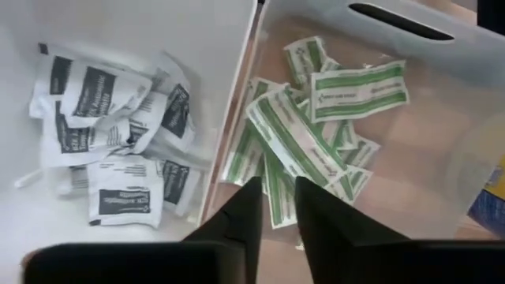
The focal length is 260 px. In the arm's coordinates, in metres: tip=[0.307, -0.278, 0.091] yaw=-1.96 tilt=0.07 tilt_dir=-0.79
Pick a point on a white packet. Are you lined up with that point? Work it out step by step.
White packet: at (125, 192)
Where the gripper would land: (269, 138)
Gap right in the picture: about -0.103 m
Gap up in the picture: about -0.038 m
Picture right, in the arm's axes = (cos(yaw), sin(yaw)) = (cos(-1.96), sin(-1.96)) = (-0.379, -0.925)
Picture up, in the arm's axes = (-sin(yaw), cos(yaw)) = (0.925, -0.379)
Move = gap right * picture right + gap up * picture up = -0.103 * (-0.379, -0.925) + (-0.038) * (0.925, -0.379) = (0.004, 0.110) m
New position = tip + move = (0.307, -0.278) + (0.004, 0.110) = (0.311, -0.168) m
Distance to move = sqrt(0.004^2 + 0.110^2) = 0.110 m
Lined up (within 0.02 m)? 0.110 >= 0.02, so no
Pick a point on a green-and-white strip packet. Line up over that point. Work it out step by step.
Green-and-white strip packet: at (353, 94)
Where the gripper would land: (269, 138)
Gap right in the picture: about 0.058 m
Gap up in the picture: about 0.030 m
Picture right, in the arm's axes = (cos(yaw), sin(yaw)) = (cos(-1.96), sin(-1.96)) = (-0.379, -0.925)
Picture up, in the arm's axes = (-sin(yaw), cos(yaw)) = (0.925, -0.379)
Move = gap right * picture right + gap up * picture up = 0.058 * (-0.379, -0.925) + 0.030 * (0.925, -0.379) = (0.006, -0.065) m
New position = tip + move = (0.307, -0.278) + (0.006, -0.065) = (0.313, -0.343) m
Distance to move = sqrt(0.006^2 + (-0.065)^2) = 0.065 m
Lined up before moving (within 0.02 m)? 0.065 >= 0.02, so no
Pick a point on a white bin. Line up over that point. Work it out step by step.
White bin: at (120, 31)
Where the gripper would land: (269, 138)
Gap right in the picture: about -0.099 m
Gap up in the picture: about 0.071 m
Picture right, in the arm's axes = (cos(yaw), sin(yaw)) = (cos(-1.96), sin(-1.96)) = (-0.379, -0.925)
Picture up, in the arm's axes = (-sin(yaw), cos(yaw)) = (0.925, -0.379)
Move = gap right * picture right + gap up * picture up = -0.099 * (-0.379, -0.925) + 0.071 * (0.925, -0.379) = (0.103, 0.065) m
New position = tip + move = (0.307, -0.278) + (0.103, 0.065) = (0.410, -0.213) m
Distance to move = sqrt(0.103^2 + 0.065^2) = 0.122 m
Lined up before moving (within 0.02 m)? 0.122 >= 0.02, so no
